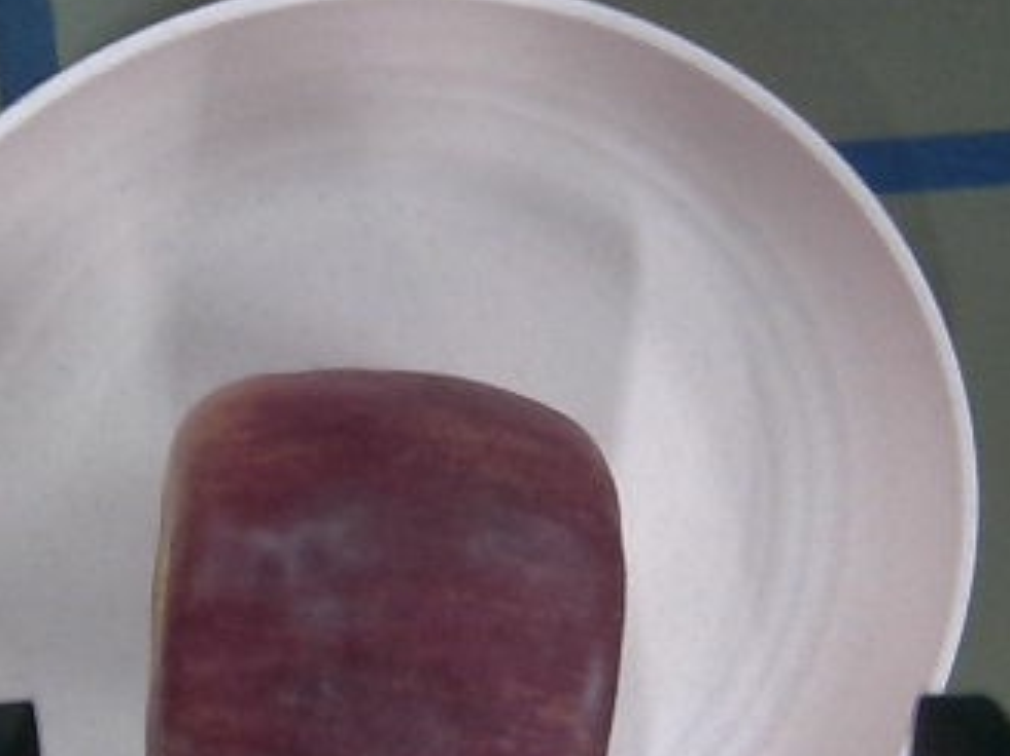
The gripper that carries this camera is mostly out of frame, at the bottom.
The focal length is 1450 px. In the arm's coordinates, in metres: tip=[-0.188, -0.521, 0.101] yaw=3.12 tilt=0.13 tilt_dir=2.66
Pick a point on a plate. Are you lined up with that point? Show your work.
Plate: pixel (489, 180)
Where the gripper would land: (443, 655)
Gap right in the picture ≈ 0.019 m
Gap up in the picture ≈ 0.049 m
Picture right, in the arm's axes = (cos(yaw), sin(yaw)) = (cos(3.12), sin(3.12)) = (-1.000, 0.022)
Picture up, in the arm's axes = (-sin(yaw), cos(yaw)) = (-0.022, -1.000)
Move = gap right · picture right + gap up · picture up = 0.019 · (-1.000, 0.022) + 0.049 · (-0.022, -1.000) = (-0.020, -0.049) m
New position = tip + move = (-0.188, -0.521) + (-0.020, -0.049) = (-0.208, -0.570) m
Distance to move = √((-0.020)² + (-0.049)²) = 0.053 m
Lined up (within 0.02 m)? 0.053 ≥ 0.02, so no
